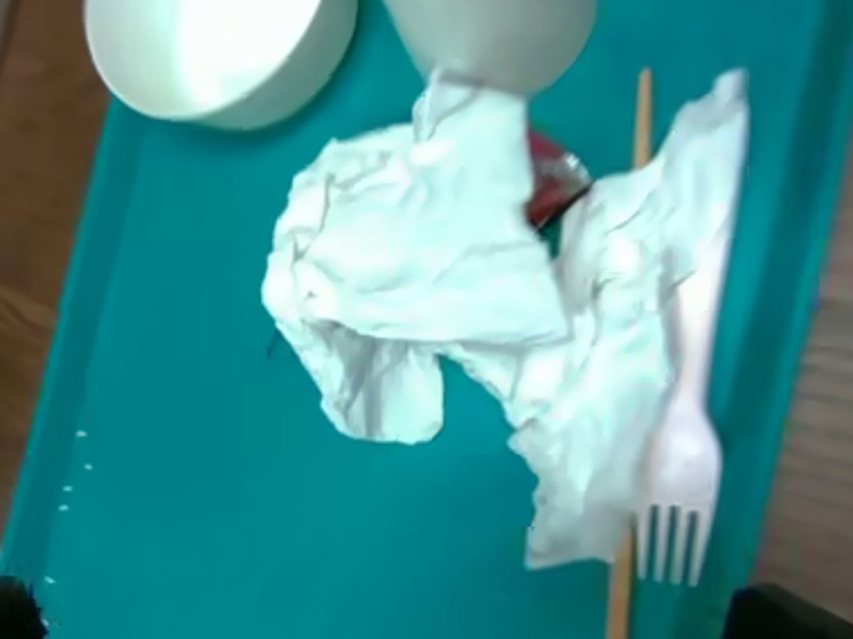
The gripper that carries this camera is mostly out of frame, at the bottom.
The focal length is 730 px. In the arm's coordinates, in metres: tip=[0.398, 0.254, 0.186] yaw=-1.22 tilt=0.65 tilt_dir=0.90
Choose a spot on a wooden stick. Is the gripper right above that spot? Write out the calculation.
Wooden stick: pixel (620, 592)
Going straight down, the gripper lands at: (560, 508)
Error right in the image ≈ 0.017 m
Error up in the image ≈ -0.029 m
Image right, in the arm's axes = (cos(yaw), sin(yaw)) = (cos(-1.22), sin(-1.22)) = (0.344, -0.939)
Image up, in the arm's axes = (-sin(yaw), cos(yaw)) = (0.939, 0.344)
Move = error right × image right + error up × image up = 0.017 × (0.344, -0.939) + (-0.029) × (0.939, 0.344) = (-0.021, -0.026) m
Target = tip + move = (0.398, 0.254) + (-0.021, -0.026) = (0.377, 0.228) m
Length of the move = √((-0.021)² + (-0.026)²) = 0.033 m
Lined up (within 0.02 m)? 0.033 ≥ 0.02, so no
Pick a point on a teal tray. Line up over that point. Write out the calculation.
Teal tray: pixel (289, 590)
Going straight down, the gripper lands at: (560, 508)
Error right in the image ≈ -0.112 m
Error up in the image ≈ -0.040 m
Image right, in the arm's axes = (cos(yaw), sin(yaw)) = (cos(-1.22), sin(-1.22)) = (0.344, -0.939)
Image up, in the arm's axes = (-sin(yaw), cos(yaw)) = (0.939, 0.344)
Move = error right × image right + error up × image up = -0.112 × (0.344, -0.939) + (-0.040) × (0.939, 0.344) = (-0.076, 0.091) m
Target = tip + move = (0.398, 0.254) + (-0.076, 0.091) = (0.322, 0.345) m
Length of the move = √((-0.076)² + 0.091²) = 0.119 m
Already lined up (within 0.02 m)? 0.119 ≥ 0.02, so no
